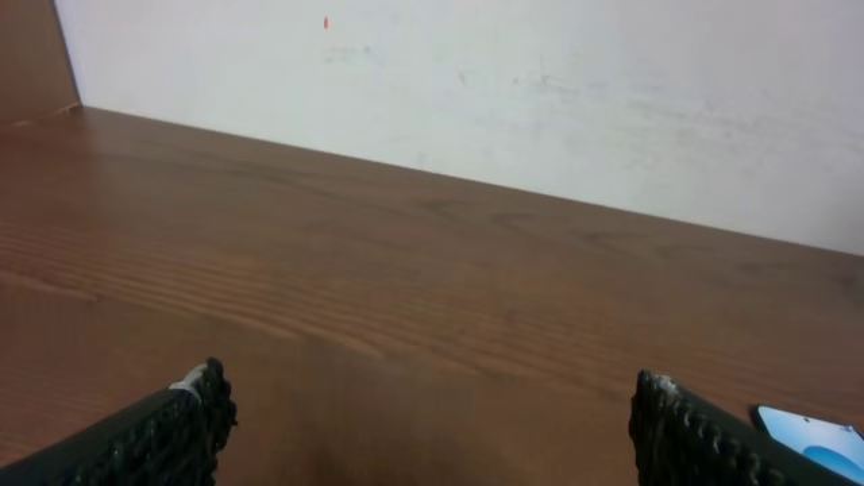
Prompt: By how much, and which way, is the phone at column 829, row 443 off to the side of the gripper (cm)?
Response: right by 27.8cm

